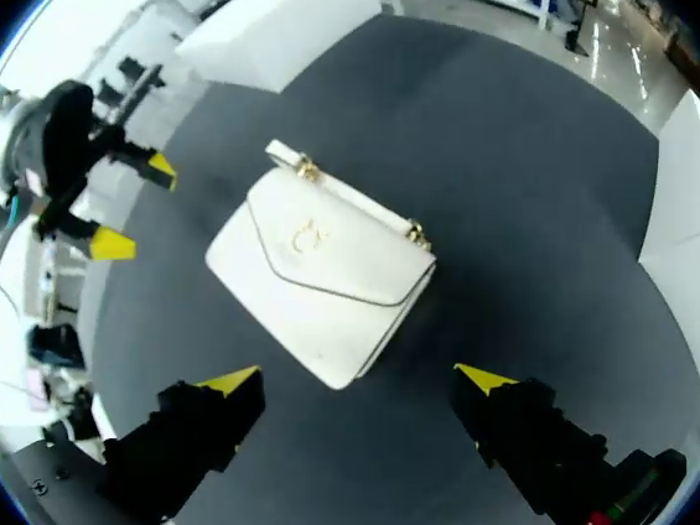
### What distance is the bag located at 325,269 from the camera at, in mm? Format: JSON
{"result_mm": 211}

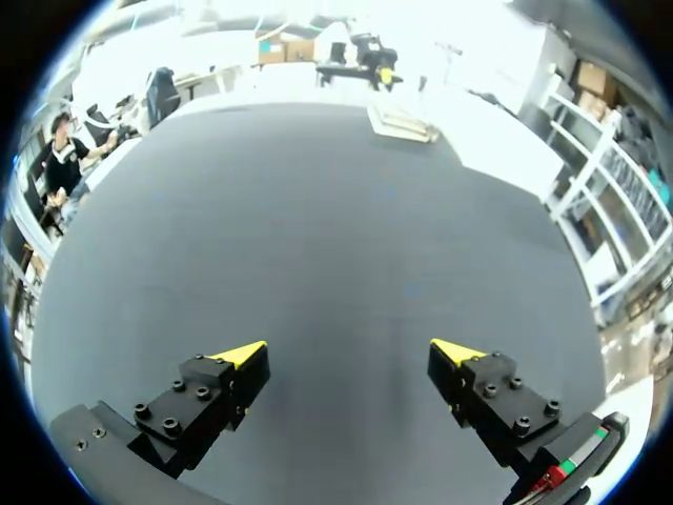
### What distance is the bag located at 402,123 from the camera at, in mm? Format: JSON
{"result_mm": 440}

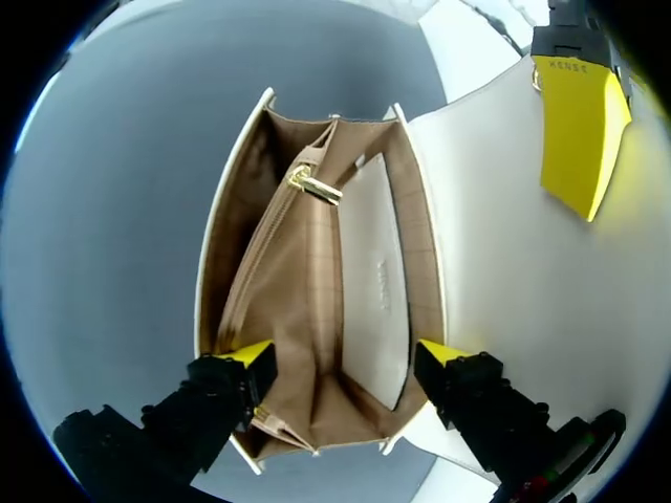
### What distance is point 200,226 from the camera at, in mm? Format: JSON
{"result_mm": 163}

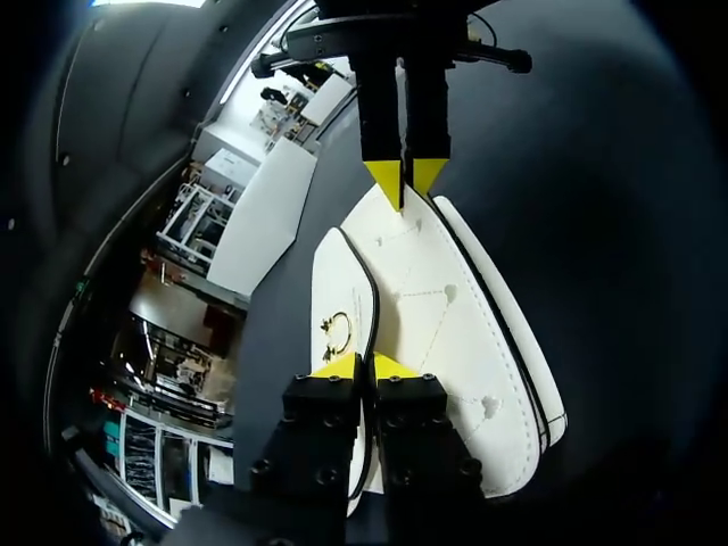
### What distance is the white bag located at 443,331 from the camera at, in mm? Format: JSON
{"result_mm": 102}

